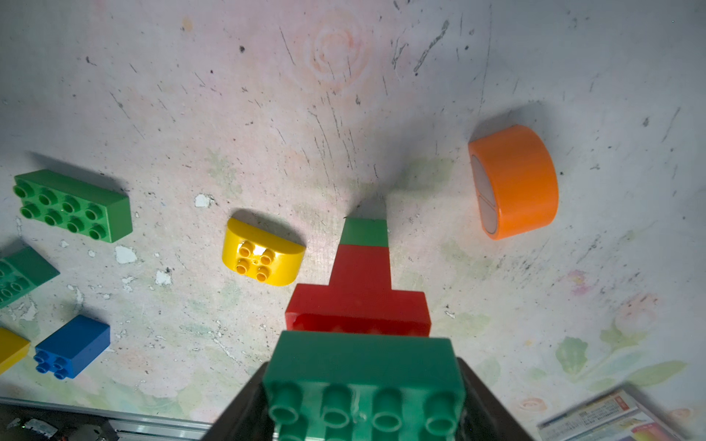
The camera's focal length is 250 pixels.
In its own camera frame, must the tool tip rise or drop to point straight at the top green brick seen at x=363, y=363? Use a full sentence. Answer: In the camera picture, the jaws need to travel toward the top green brick seen at x=363, y=363 by going up.
At what distance from the camera does the top green brick seen at x=363, y=363 appear? Round it. Use a full sentence. Answer: From where the picture was taken, the top green brick seen at x=363, y=363 is about 3 in away.
